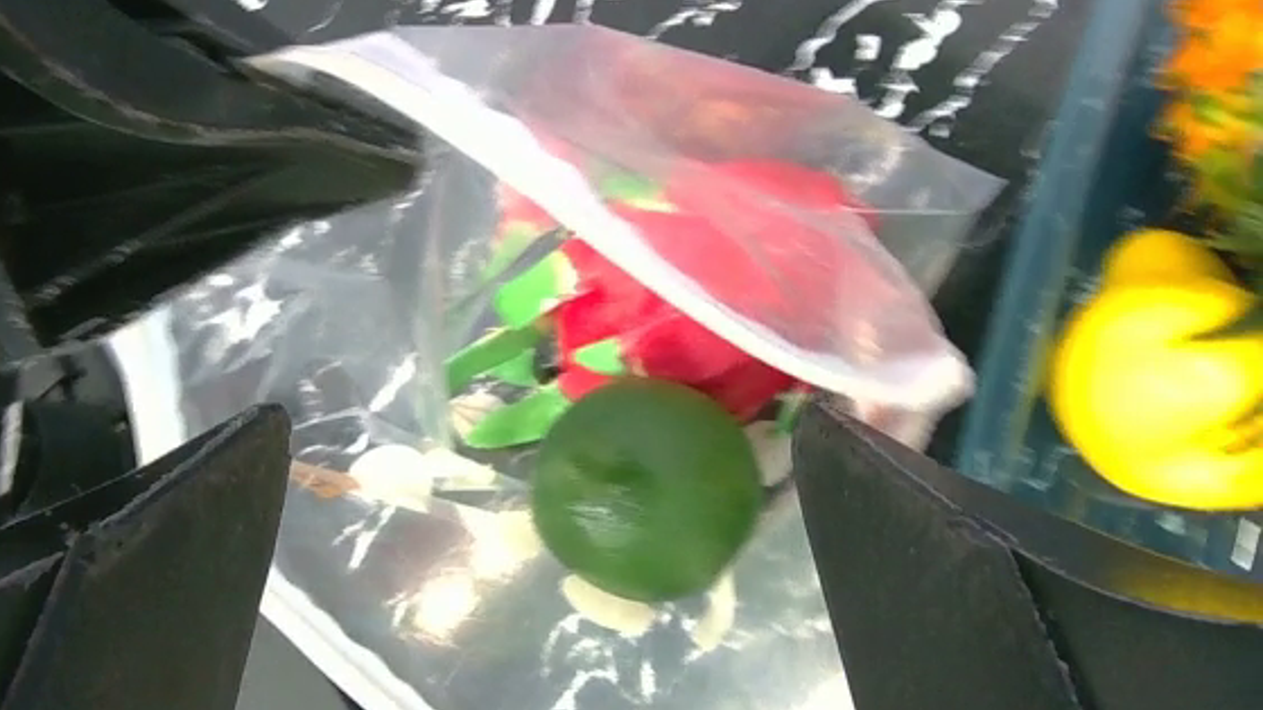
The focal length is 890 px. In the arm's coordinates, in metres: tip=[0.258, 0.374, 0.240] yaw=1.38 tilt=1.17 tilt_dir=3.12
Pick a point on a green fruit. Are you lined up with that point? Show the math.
Green fruit: pixel (647, 482)
Going straight down, the gripper lands at: (695, 480)
Gap right in the picture ≈ -0.012 m
Gap up in the picture ≈ 0.000 m
Picture right, in the arm's axes = (cos(yaw), sin(yaw)) = (cos(1.38), sin(1.38)) = (0.190, 0.982)
Picture up, in the arm's axes = (-sin(yaw), cos(yaw)) = (-0.982, 0.190)
Move = gap right * picture right + gap up * picture up = -0.012 * (0.190, 0.982) + 0.000 * (-0.982, 0.190) = (-0.002, -0.012) m
Goal = tip + move = (0.258, 0.374) + (-0.002, -0.012) = (0.256, 0.362) m
Length of the move = sqrt((-0.002)^2 + (-0.012)^2) = 0.012 m
Lined up (within 0.02 m)? 0.012 < 0.02, so yes
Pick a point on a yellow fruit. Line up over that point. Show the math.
Yellow fruit: pixel (1144, 256)
Going straight down, the gripper lands at: (695, 480)
Gap right in the picture ≈ 0.135 m
Gap up in the picture ≈ 0.070 m
Picture right, in the arm's axes = (cos(yaw), sin(yaw)) = (cos(1.38), sin(1.38)) = (0.190, 0.982)
Picture up, in the arm's axes = (-sin(yaw), cos(yaw)) = (-0.982, 0.190)
Move = gap right * picture right + gap up * picture up = 0.135 * (0.190, 0.982) + 0.070 * (-0.982, 0.190) = (-0.043, 0.146) m
Goal = tip + move = (0.258, 0.374) + (-0.043, 0.146) = (0.215, 0.520) m
Length of the move = sqrt((-0.043)^2 + 0.146^2) = 0.152 m
Already lined up (within 0.02 m)? 0.152 >= 0.02, so no
